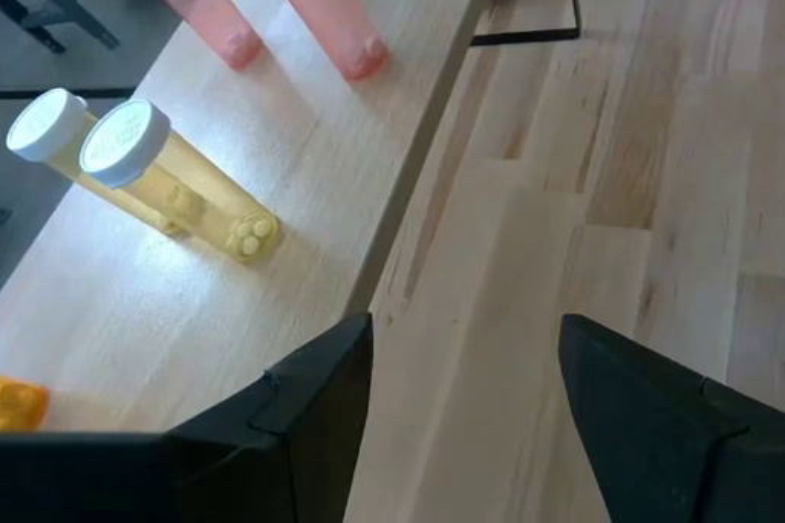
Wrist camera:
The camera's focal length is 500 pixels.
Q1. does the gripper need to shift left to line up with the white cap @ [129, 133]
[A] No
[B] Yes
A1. [B] Yes

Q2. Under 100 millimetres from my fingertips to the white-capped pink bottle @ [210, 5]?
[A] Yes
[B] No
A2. [B] No

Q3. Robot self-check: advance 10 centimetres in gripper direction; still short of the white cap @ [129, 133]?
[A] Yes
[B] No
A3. [B] No

